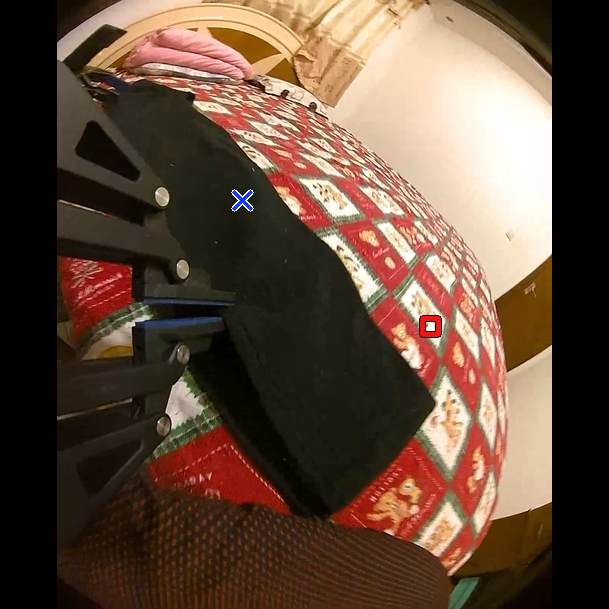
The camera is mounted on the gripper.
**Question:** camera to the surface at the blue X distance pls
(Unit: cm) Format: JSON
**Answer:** {"result_cm": 17.6}

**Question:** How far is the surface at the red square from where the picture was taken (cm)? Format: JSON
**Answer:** {"result_cm": 24.4}

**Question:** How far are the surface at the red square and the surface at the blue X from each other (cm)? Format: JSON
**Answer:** {"result_cm": 24.5}

